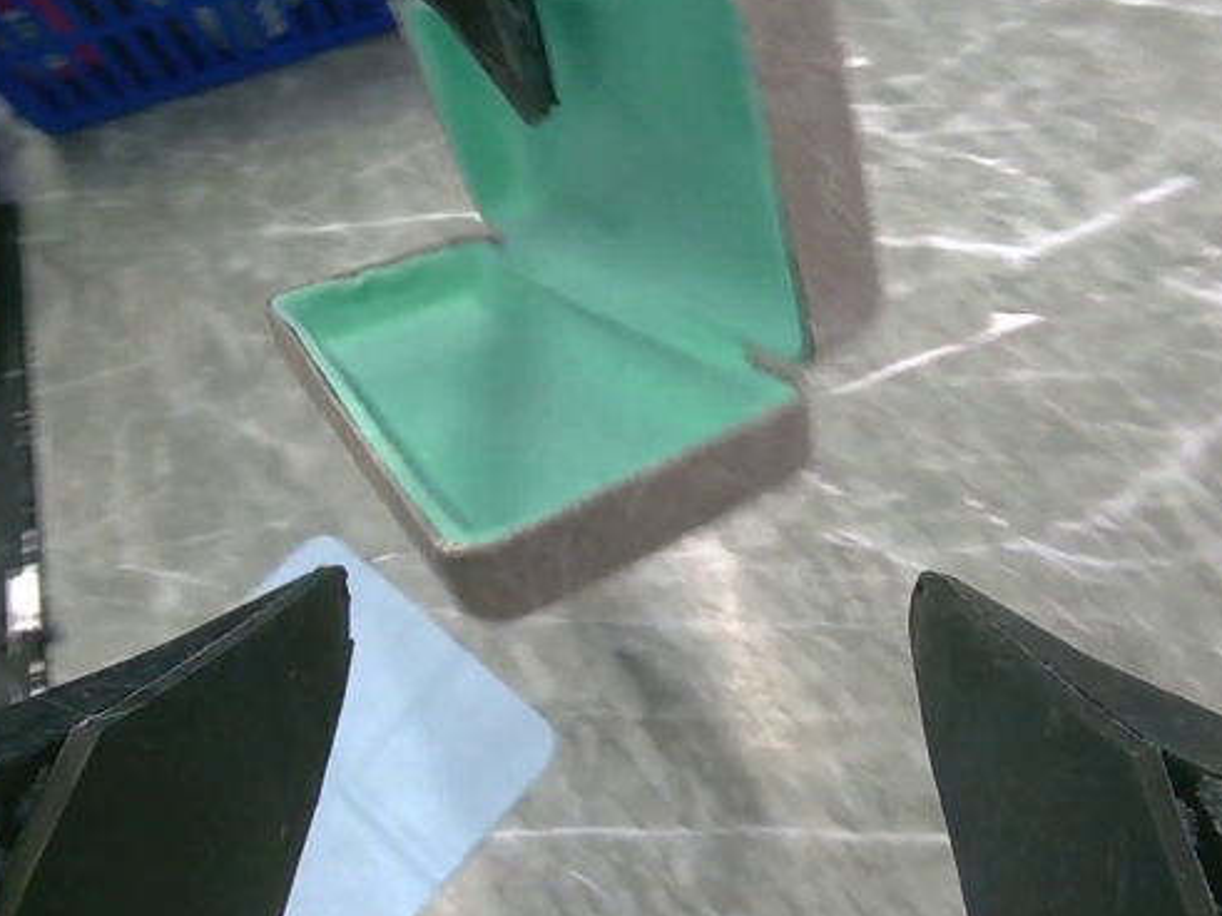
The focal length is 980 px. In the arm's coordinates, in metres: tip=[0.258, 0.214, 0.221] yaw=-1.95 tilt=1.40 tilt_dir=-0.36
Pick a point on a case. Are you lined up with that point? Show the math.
Case: pixel (561, 384)
Where the gripper would land if it went straight down: (694, 844)
Error right in the image: about -0.020 m
Error up in the image: about 0.066 m
Image right, in the arm's axes = (cos(yaw), sin(yaw)) = (cos(-1.95), sin(-1.95)) = (-0.370, -0.929)
Image up, in the arm's axes = (-sin(yaw), cos(yaw)) = (0.929, -0.370)
Move = error right * image right + error up * image up = -0.020 * (-0.370, -0.929) + 0.066 * (0.929, -0.370) = (0.069, -0.006) m
New position = tip + move = (0.258, 0.214) + (0.069, -0.006) = (0.327, 0.208) m
Distance to move = sqrt(0.069^2 + (-0.006)^2) = 0.069 m
Lined up (within 0.02 m)? 0.069 >= 0.02, so no
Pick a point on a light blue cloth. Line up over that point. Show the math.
Light blue cloth: pixel (439, 750)
Where the gripper would land if it went straight down: (694, 844)
Error right in the image: about -0.092 m
Error up in the image: about 0.032 m
Image right, in the arm's axes = (cos(yaw), sin(yaw)) = (cos(-1.95), sin(-1.95)) = (-0.370, -0.929)
Image up, in the arm's axes = (-sin(yaw), cos(yaw)) = (0.929, -0.370)
Move = error right * image right + error up * image up = -0.092 * (-0.370, -0.929) + 0.032 * (0.929, -0.370) = (0.064, 0.074) m
New position = tip + move = (0.258, 0.214) + (0.064, 0.074) = (0.322, 0.288) m
Distance to move = sqrt(0.064^2 + 0.074^2) = 0.098 m
Lined up already (within 0.02 m)? 0.098 >= 0.02, so no
